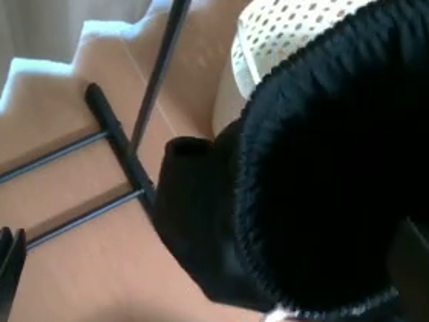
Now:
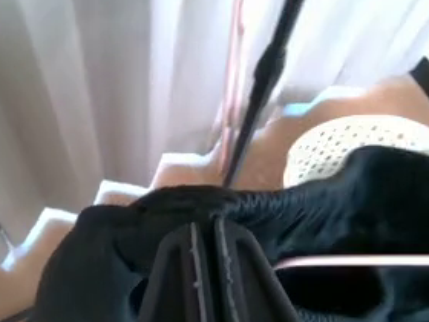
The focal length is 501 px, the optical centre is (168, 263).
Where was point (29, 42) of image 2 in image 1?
out of view
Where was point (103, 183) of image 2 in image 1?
[14, 60]
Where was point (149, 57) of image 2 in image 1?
out of view
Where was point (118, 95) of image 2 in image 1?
out of view
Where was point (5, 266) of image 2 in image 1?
out of view
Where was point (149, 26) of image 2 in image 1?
out of view
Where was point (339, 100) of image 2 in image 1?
out of view
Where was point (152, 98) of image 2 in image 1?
out of view
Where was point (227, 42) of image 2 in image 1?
out of view
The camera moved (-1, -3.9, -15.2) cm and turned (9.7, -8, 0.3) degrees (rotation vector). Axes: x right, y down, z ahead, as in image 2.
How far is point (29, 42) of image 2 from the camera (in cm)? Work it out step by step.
Match in image 1: out of view, so can't triangulate
Depth by eye ≈ 79.4 cm
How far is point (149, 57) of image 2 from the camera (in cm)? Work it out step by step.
Match in image 1: out of view, so can't triangulate
Depth by eye ≈ 94.1 cm
